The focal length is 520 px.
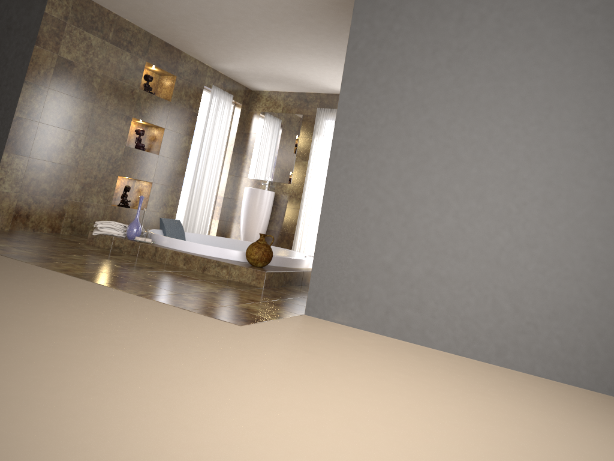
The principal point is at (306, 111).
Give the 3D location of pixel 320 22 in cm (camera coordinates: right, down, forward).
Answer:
(14, -89, 519)

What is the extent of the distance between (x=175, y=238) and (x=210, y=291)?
2455 millimetres

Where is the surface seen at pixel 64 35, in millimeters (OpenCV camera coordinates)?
(-2522, -784, 5388)

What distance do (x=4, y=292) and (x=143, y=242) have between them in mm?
2293

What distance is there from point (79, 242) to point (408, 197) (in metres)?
3.43

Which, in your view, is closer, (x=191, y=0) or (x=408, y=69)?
(x=408, y=69)

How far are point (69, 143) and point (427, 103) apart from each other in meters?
4.02

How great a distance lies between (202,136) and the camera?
7.41 meters

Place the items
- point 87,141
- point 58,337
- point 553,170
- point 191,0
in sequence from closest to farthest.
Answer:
point 58,337 → point 553,170 → point 191,0 → point 87,141

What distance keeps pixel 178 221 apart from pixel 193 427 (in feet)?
15.7

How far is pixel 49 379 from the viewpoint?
1.47m

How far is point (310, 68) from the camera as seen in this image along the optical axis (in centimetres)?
680

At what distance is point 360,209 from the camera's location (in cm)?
321

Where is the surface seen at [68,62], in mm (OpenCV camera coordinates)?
(-2508, -508, 5440)

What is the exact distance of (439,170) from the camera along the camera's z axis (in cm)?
306

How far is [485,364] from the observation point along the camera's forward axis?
265 cm

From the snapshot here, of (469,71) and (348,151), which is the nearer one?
(469,71)

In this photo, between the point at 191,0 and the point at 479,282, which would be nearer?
the point at 479,282

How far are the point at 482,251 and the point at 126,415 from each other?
2086 mm

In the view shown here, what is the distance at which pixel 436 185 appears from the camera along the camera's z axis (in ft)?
10.0

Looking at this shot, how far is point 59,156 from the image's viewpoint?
17.8 ft

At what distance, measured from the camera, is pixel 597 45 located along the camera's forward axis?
286cm

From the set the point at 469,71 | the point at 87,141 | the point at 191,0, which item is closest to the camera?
the point at 469,71
